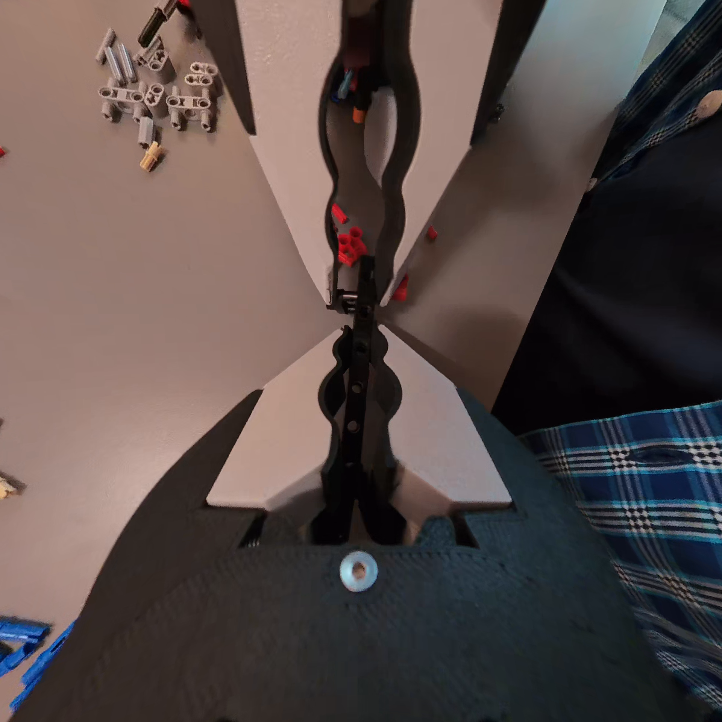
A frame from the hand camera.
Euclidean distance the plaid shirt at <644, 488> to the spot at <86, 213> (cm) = 27.8
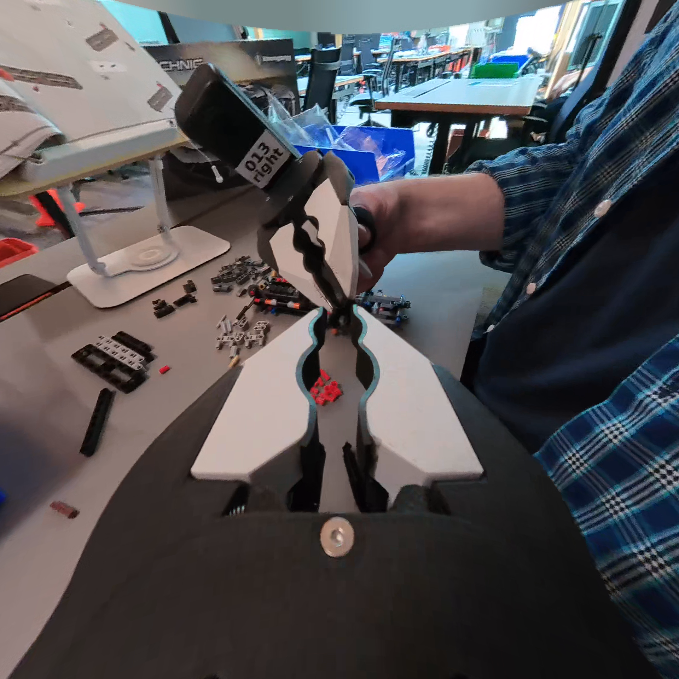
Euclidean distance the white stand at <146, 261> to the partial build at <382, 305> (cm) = 39.4
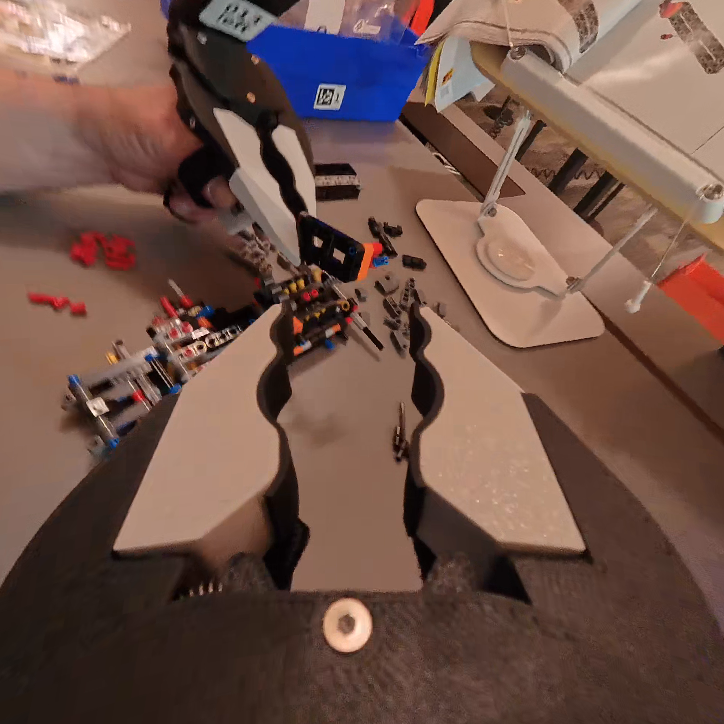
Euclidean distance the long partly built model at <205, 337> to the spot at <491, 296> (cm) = 29.5
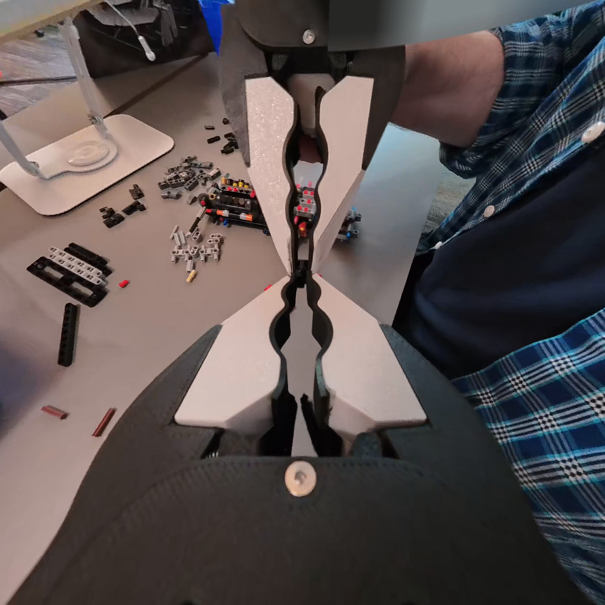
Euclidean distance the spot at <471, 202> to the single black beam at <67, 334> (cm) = 44.5
